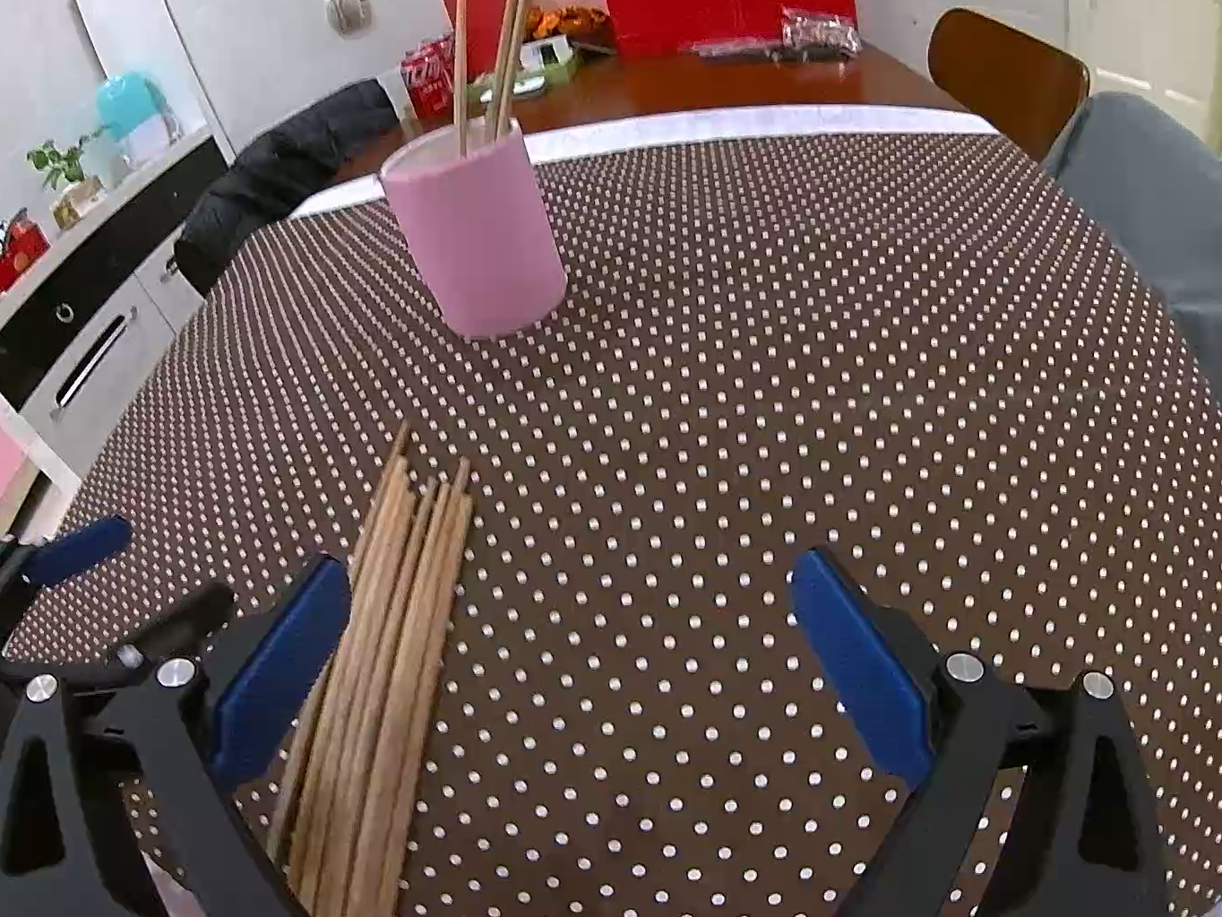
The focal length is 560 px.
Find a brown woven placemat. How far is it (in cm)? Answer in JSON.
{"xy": [883, 349], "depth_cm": 24.1}
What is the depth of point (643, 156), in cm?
45.7
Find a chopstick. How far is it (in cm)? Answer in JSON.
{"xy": [460, 82], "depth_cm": 28.5}
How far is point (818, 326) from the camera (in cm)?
26.4
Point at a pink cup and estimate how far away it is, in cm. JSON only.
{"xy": [470, 216], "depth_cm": 27.0}
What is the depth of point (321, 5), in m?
0.91
